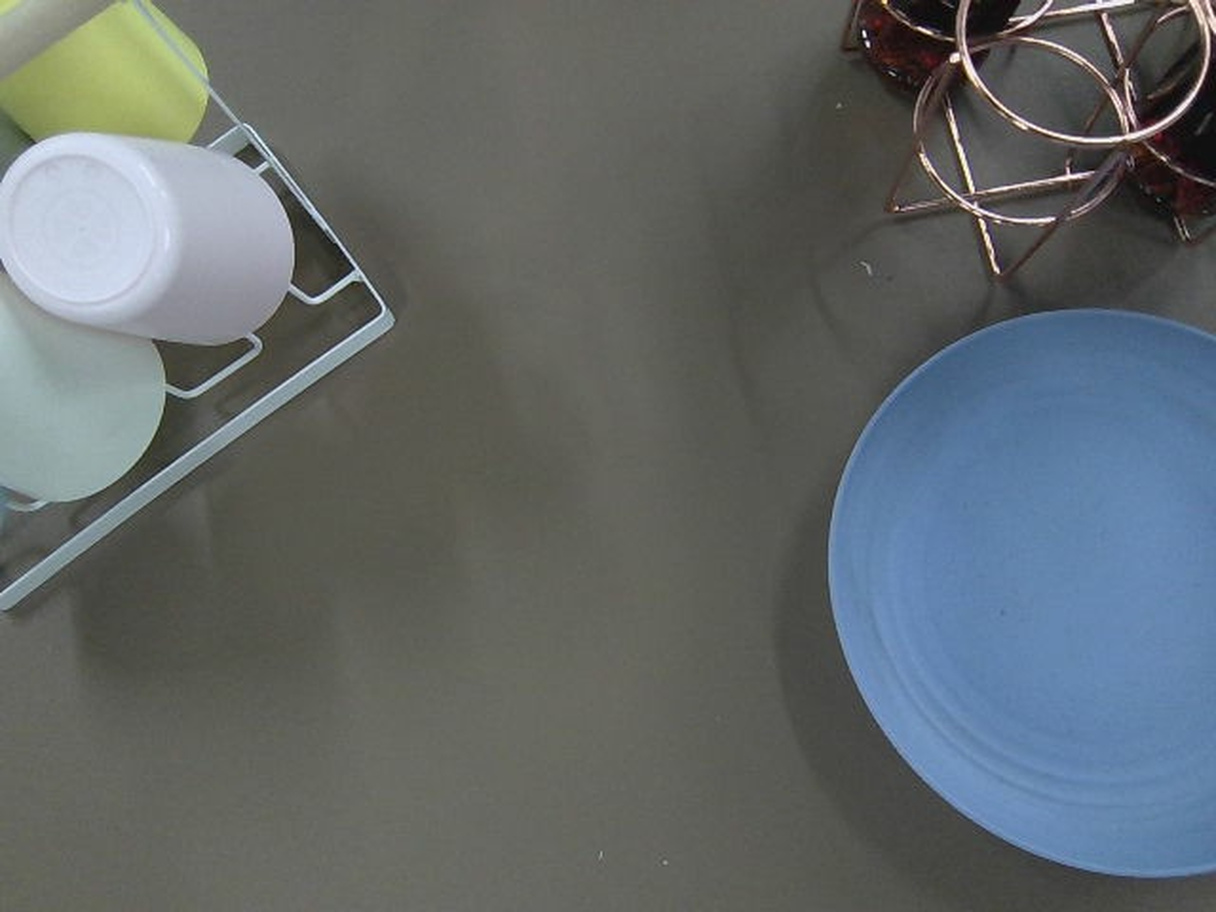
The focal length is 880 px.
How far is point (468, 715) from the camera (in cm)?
38.4
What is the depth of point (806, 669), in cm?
38.0
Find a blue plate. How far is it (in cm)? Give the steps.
Position in the image: (1045, 591)
Edges: (1022, 318), (1022, 848)
Apparent size = 848 − 318 = 530 px
Real size ≈ 21.6 cm
Distance from the camera = focal length × real size ÷ apparent size = 880 × 21.6 ÷ 530 = 35.9 cm
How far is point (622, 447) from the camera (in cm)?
40.6
